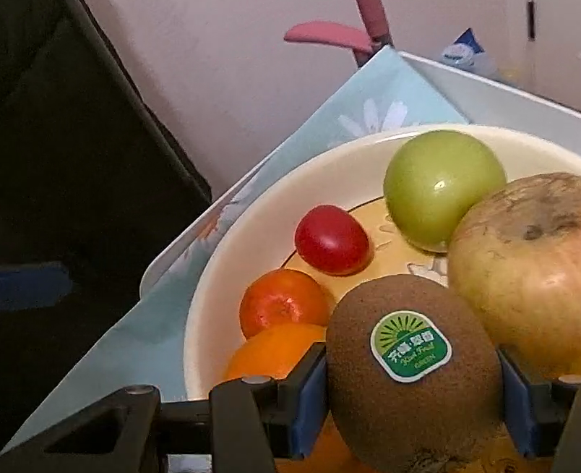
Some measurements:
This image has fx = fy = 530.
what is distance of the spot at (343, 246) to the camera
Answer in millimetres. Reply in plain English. The spot at (343, 246) appears at a camera distance of 240 millimetres.
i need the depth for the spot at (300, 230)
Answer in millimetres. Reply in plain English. The estimated depth of the spot at (300, 230) from the camera is 249 millimetres.
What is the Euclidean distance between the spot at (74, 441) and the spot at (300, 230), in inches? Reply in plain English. Measured point to point, the spot at (74, 441) and the spot at (300, 230) are 7.0 inches apart.
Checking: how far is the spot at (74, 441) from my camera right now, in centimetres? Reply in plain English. Along the camera's viewing axis, the spot at (74, 441) is 8.0 centimetres out.
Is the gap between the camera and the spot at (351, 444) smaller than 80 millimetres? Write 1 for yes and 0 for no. 0
